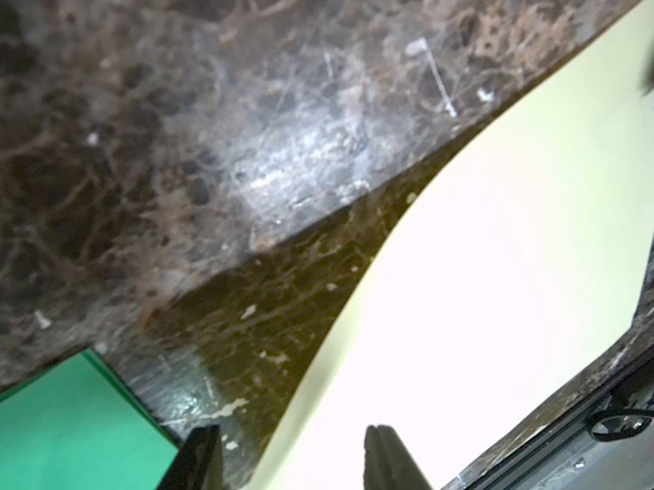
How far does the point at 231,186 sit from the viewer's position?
82 millimetres

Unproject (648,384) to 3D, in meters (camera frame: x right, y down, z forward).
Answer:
(0.216, 0.087, 0.301)

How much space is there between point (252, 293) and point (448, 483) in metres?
0.205

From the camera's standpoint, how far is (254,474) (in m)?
0.142

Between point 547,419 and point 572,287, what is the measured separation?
0.124 meters

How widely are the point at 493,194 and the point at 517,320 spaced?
74mm

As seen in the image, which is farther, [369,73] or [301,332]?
[301,332]

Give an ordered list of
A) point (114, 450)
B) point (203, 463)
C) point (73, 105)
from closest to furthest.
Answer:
point (73, 105), point (203, 463), point (114, 450)

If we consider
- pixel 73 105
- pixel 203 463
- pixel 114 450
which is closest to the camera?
pixel 73 105

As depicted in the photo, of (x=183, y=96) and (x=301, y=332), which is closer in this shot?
(x=183, y=96)

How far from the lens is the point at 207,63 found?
0.067 metres

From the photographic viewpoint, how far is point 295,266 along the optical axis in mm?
102

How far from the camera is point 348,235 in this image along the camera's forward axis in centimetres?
10.5

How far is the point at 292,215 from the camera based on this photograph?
0.093m

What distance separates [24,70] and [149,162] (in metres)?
0.023

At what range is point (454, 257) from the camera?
0.437ft

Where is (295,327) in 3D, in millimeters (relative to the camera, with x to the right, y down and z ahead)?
(-9, 21, 114)

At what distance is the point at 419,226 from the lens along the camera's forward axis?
117 mm

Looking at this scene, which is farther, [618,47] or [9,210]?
[618,47]

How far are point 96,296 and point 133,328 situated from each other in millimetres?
12

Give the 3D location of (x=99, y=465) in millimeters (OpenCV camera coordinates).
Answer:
(-59, 53, 102)

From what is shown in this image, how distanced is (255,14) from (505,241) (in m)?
0.111

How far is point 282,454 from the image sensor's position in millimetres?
143
